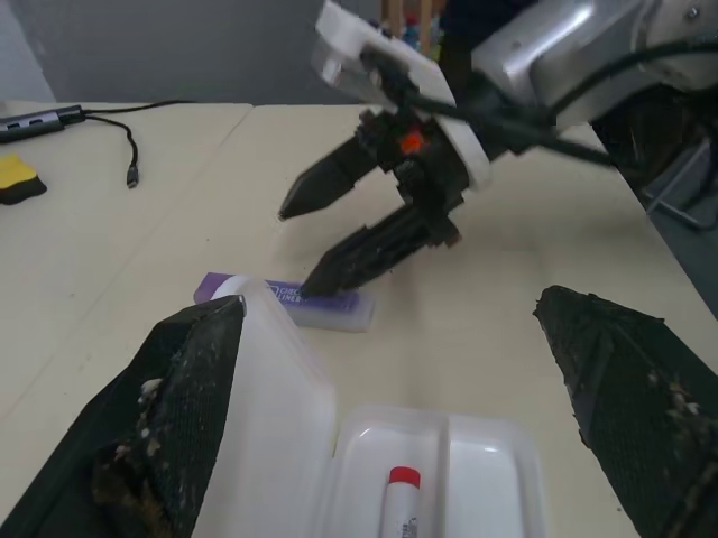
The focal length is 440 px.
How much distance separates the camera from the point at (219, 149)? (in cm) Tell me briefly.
The range from the camera to the point at (219, 149) is 49.0 centimeters.
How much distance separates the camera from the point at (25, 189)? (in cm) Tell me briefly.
The range from the camera to the point at (25, 189) is 42.8 centimeters.
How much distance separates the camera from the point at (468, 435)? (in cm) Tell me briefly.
The range from the camera to the point at (468, 435) is 21.4 centimeters.
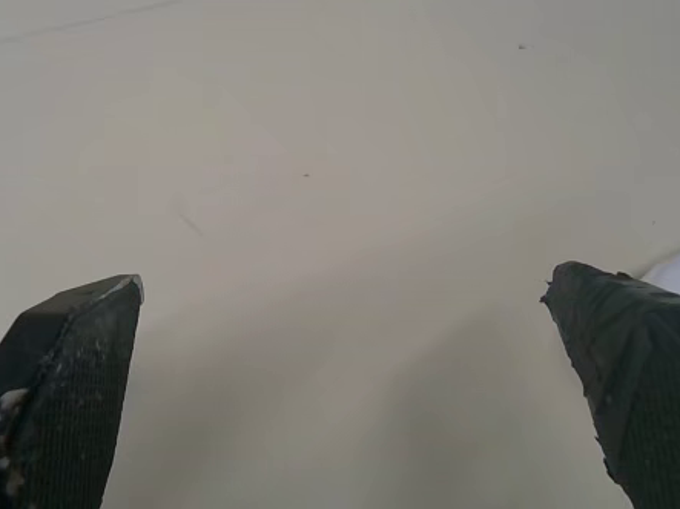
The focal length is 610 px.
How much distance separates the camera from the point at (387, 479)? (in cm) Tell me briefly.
The range from the camera to the point at (387, 479) is 13.1 centimeters.
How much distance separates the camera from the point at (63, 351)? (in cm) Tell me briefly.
The range from the camera to the point at (63, 351) is 6.8 centimeters.
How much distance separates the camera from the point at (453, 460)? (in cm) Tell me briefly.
The range from the camera to the point at (453, 460) is 13.2 centimeters.
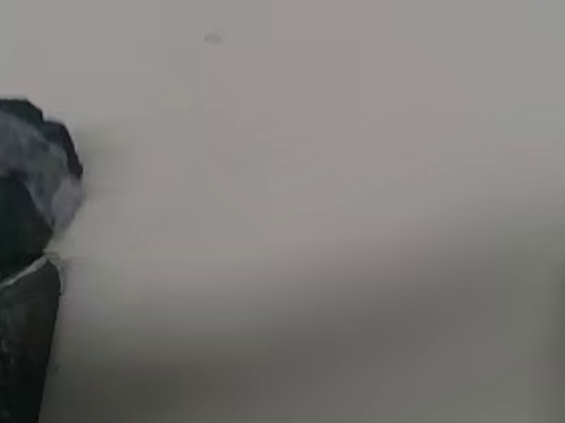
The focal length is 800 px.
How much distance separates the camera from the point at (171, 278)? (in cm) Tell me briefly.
The range from the camera to the point at (171, 278) is 11.3 centimeters.
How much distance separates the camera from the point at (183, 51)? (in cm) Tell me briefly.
The range from the camera to the point at (183, 51) is 13.9 centimeters.
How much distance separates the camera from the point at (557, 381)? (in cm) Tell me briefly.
The range from the camera to the point at (557, 381) is 10.6 centimeters.
